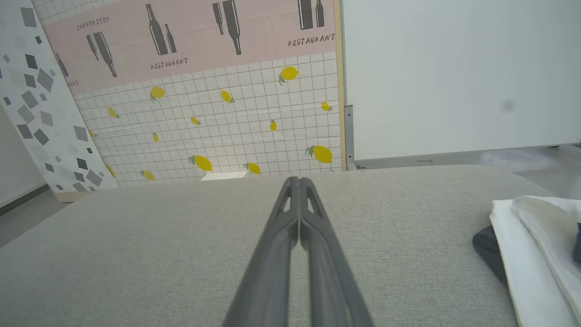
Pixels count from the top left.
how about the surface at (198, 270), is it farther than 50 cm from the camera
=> no
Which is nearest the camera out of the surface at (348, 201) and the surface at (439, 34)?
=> the surface at (348, 201)
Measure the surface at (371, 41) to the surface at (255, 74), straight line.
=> 50.6 cm
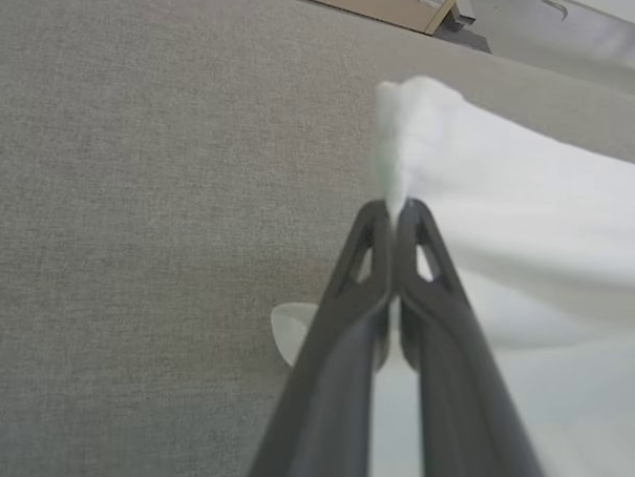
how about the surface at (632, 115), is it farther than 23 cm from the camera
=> yes
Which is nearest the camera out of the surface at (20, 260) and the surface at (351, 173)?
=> the surface at (20, 260)
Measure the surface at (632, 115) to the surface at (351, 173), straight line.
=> 34.1 cm
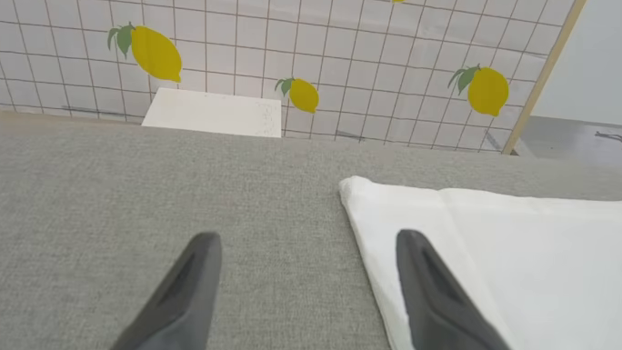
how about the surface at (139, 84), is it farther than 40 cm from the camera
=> yes
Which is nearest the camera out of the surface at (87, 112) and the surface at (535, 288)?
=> the surface at (535, 288)
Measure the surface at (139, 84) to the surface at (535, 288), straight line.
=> 73.4 cm
